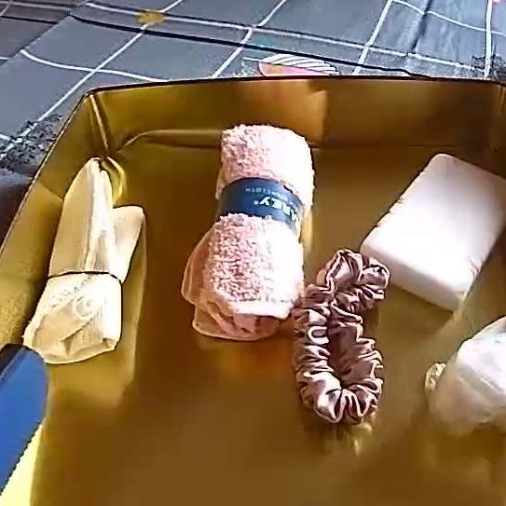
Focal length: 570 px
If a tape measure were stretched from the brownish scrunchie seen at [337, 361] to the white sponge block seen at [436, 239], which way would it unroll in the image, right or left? right
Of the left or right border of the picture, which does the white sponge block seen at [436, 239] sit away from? left
